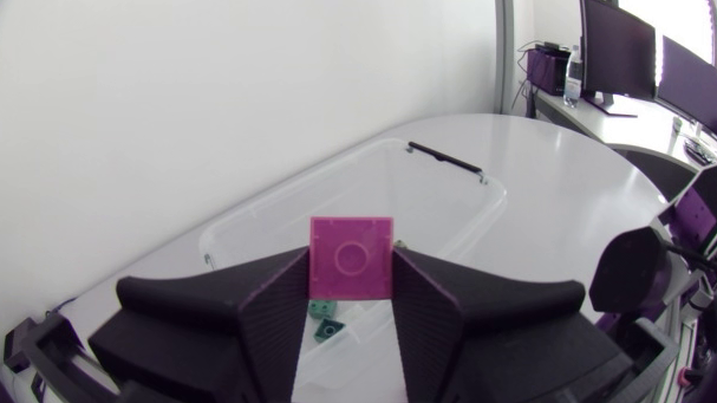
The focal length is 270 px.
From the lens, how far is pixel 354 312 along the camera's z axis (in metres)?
0.350

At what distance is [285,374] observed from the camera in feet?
0.216

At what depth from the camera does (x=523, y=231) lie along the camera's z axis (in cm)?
41.7

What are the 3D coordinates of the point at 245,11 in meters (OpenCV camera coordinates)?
(-0.229, -0.380, 0.404)

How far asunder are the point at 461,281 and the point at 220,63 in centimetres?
56.0

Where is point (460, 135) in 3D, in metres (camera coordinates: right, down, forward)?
(0.299, -0.189, 0.728)

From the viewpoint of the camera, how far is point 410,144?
0.333 metres

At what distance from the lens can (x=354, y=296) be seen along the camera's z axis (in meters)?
0.096

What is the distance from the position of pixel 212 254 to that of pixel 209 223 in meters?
0.359

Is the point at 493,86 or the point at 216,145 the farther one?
the point at 493,86

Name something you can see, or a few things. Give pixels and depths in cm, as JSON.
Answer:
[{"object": "container", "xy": [457, 199], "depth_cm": 31.3}]

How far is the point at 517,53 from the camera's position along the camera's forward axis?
3.708ft

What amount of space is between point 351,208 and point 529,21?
81.69 inches

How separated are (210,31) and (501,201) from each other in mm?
557

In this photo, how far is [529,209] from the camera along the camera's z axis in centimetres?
45.4

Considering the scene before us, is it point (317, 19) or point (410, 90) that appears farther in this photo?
point (410, 90)

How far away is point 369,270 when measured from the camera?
0.098 meters

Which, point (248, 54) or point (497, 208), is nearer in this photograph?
point (497, 208)
